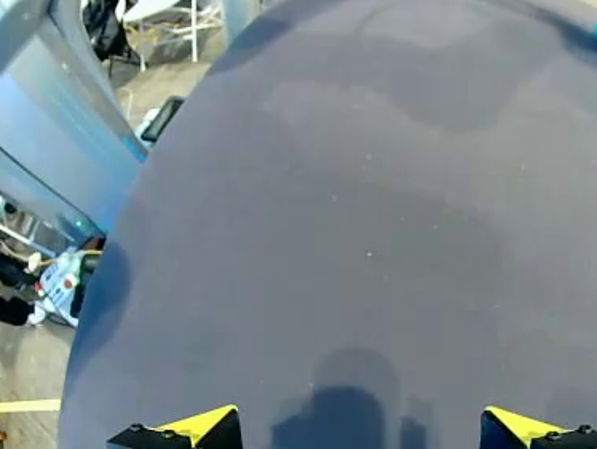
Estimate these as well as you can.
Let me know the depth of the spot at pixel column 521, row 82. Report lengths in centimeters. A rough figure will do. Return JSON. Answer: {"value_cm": 37}
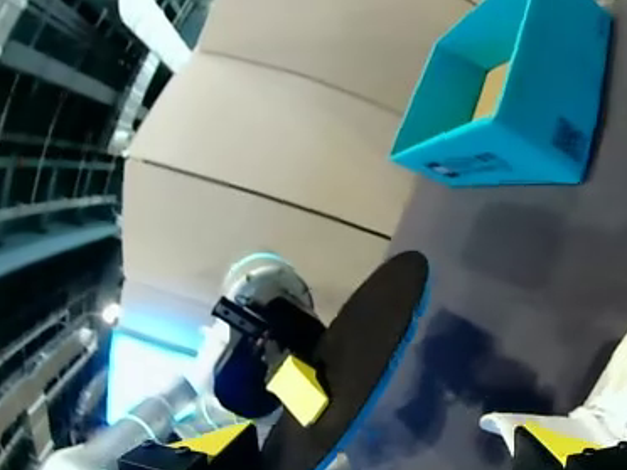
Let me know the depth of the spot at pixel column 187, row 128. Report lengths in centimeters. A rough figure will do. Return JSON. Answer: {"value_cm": 161}
